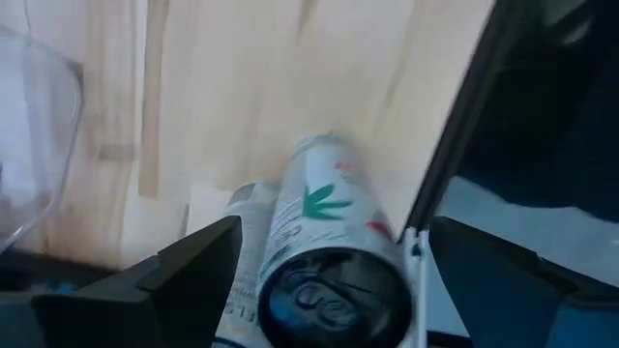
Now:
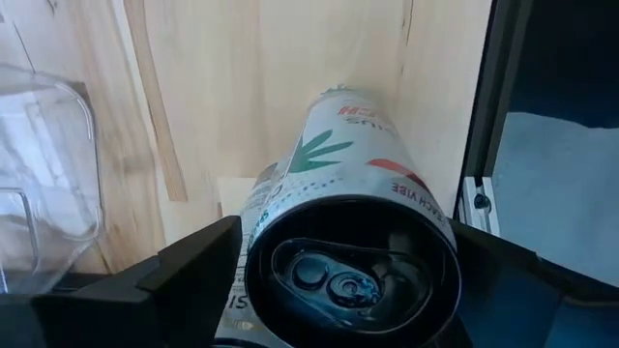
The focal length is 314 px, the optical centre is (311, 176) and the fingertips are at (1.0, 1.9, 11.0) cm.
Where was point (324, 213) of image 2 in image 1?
[331, 256]
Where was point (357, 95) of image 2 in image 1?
[346, 148]
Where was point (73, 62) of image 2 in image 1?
[78, 43]
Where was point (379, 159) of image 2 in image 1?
[372, 223]
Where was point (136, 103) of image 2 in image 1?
[132, 97]
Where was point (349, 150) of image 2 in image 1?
[351, 209]
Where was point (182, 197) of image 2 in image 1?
[152, 193]
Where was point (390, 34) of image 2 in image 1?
[376, 97]
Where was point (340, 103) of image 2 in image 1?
[335, 156]
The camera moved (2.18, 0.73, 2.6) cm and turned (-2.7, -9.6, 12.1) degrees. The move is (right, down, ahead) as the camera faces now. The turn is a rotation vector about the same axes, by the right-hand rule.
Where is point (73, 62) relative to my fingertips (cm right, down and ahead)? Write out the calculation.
In image 1: (78, 43)
Lens distortion: small
With the camera's turn undone = (78, 43) rotated by (2.7, 9.6, -12.1) degrees = (127, 83)
Parallax in x = 127 - 73 = 54 px
Pixels from centre = 127 - 311 = -184 px
Depth = (focal length * move right - pixels from centre * move ahead) / parallax = (314 * 2.18 - (-184) * 2.6) / 54 = (684.52 - (-478.4)) / 54 = 1162.92 / 54 = 21.5 cm
Right of the camera: about -16.5 cm
Down from the camera: about -7.9 cm
Offset = (right, down, depth) - fingertips = (-16.5, -7.9, 21.5) - (1.0, 1.9, 11.0) = (-17.5, -9.8, 10.5) cm
If I closed now, would that point be between the fingertips? no
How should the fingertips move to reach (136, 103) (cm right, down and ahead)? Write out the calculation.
In image 1: (132, 97)
Lens distortion: small
With the camera's turn undone = (132, 97) rotated by (2.7, 9.6, -12.1) degrees = (182, 120)
Parallax in x = 182 - 136 = 46 px
Pixels from centre = 182 - 311 = -129 px
Depth = (focal length * move right - pixels from centre * move ahead) / parallax = (314 * 2.18 - (-129) * 2.6) / 46 = (684.52 - (-335.4)) / 46 = 1019.92 / 46 = 22.2 cm
Right of the camera = (x - centre x) * depth / focal length = (136 - 311) * 22.2 / 314 = -12.4 cm
Down from the camera = (y - centre y) * depth / focal length = (103 - 176) * 22.2 / 314 = -5.2 cm
Offset = (right, down, depth) - fingertips = (-12.4, -5.2, 22.2) - (1.0, 1.9, 11.0) = (-13.4, -7.1, 11.2) cm
If I closed now, would that point be between the fingertips? no
